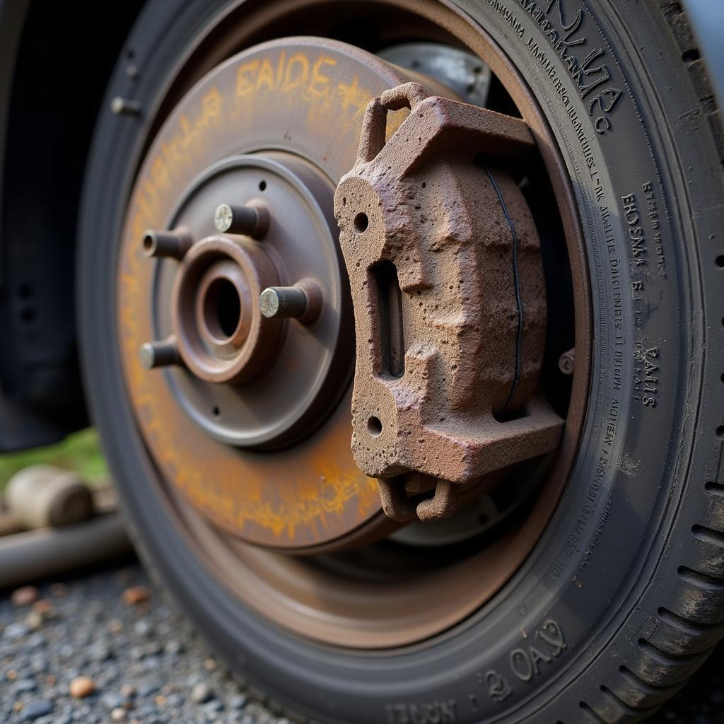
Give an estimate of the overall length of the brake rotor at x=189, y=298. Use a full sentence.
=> The estimated length of the brake rotor at x=189, y=298 is 28.5 cm.
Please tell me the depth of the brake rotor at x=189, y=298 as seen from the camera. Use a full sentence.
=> Judging by eye, the brake rotor at x=189, y=298 is 67.1 cm from the camera.
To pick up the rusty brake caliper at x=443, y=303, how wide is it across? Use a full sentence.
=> The breadth of the rusty brake caliper at x=443, y=303 is about 9.1 cm.
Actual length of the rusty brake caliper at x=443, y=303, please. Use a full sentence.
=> Based on the photo, the length of the rusty brake caliper at x=443, y=303 is estimated at 20.1 cm.
